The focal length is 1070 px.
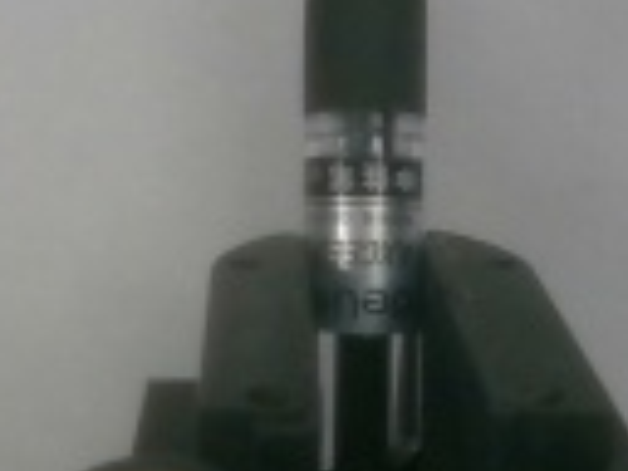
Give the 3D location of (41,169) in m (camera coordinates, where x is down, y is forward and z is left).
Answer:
(-0.009, 0.144, 0.037)

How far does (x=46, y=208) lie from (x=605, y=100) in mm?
75

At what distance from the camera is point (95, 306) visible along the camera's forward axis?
13.9cm

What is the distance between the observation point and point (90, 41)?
5.80 inches

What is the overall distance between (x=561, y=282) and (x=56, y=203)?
67 millimetres

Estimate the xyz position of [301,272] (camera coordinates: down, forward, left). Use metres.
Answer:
(0.003, 0.090, 0.001)

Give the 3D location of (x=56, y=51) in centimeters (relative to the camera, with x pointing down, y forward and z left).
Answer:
(-2.6, 14.8, 3.6)

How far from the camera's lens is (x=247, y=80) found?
0.144 meters

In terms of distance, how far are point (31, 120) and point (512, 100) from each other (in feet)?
0.213

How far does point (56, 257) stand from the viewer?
0.141 meters

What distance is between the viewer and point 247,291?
0.087 metres

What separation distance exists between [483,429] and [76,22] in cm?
9.8

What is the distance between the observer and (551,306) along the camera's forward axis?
0.084m

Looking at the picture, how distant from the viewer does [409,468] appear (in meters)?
0.089

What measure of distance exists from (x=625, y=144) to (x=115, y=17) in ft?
0.232

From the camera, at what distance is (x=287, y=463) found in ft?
0.226

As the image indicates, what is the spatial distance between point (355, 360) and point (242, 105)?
0.063 m

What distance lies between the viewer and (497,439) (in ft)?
0.229
